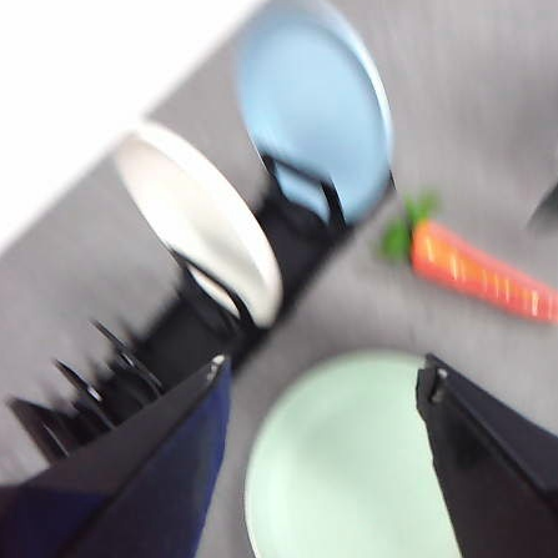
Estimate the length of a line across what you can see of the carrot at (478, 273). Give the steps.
True size ≈ 16.7 cm
Opposite edges: (400, 220), (547, 321)
Apparent size = √((547 - 400)² + (321 - 220)²) = 178 px
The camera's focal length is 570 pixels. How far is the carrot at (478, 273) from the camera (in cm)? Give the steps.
Distance = focal length · true size / apparent size = 570 · 16.7 / 178 = 53.5 cm
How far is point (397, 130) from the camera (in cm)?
66.3
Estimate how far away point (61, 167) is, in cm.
77.4
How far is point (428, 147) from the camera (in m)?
0.636
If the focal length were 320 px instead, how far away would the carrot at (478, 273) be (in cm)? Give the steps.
Distance = focal length · true size / apparent size = 320 · 16.7 / 178 = 30.0 cm
